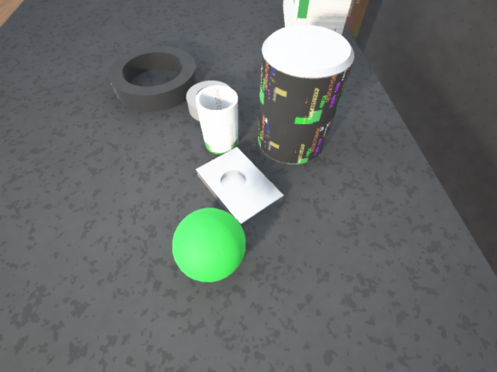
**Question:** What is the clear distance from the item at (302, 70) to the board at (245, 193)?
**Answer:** roughly 2 cm

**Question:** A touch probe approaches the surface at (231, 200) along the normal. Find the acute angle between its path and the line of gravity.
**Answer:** roughly 0 degrees

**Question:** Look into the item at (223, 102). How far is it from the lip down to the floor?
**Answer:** roughly 6 cm

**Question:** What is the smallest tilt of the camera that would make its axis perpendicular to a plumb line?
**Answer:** roughly 56 degrees

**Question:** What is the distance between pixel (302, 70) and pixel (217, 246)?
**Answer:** roughly 14 cm

